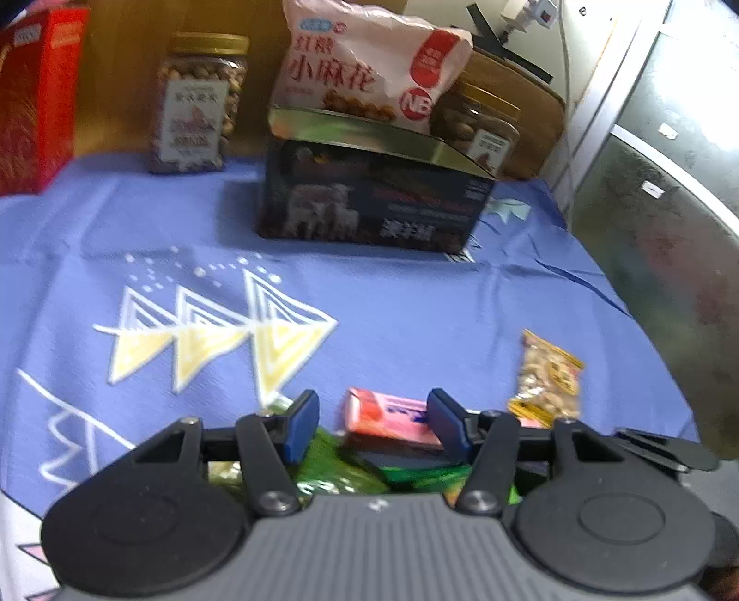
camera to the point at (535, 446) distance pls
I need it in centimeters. 9 cm.
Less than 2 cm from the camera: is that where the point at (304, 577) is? Nope.
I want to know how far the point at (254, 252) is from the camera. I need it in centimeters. 22 cm.
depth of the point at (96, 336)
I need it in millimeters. 139 mm.
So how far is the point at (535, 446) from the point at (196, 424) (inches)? 4 in.
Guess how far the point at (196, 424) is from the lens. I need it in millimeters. 87 mm.
